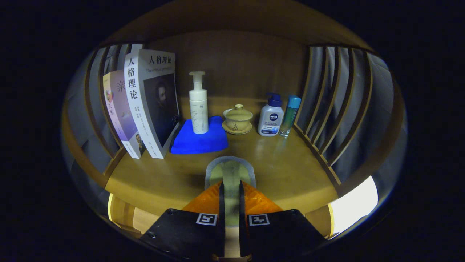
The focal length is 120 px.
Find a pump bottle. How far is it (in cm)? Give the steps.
Position in the image: (198, 103)
Edge pixels: (189, 103), (207, 102)
Span in the image = √((207 - 189)² + (103 - 102)²) = 18 px
Physical span ≈ 4.1 cm
Distance = focal length · physical span / span in the image = 120 · 4.1 / 18 = 27.3 cm
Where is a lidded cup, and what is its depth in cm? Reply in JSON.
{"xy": [238, 118], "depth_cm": 29.5}
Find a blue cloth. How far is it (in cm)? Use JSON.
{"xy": [199, 140], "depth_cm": 26.4}
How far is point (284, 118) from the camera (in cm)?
31.8
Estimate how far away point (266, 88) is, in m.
0.34
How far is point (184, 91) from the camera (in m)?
0.32
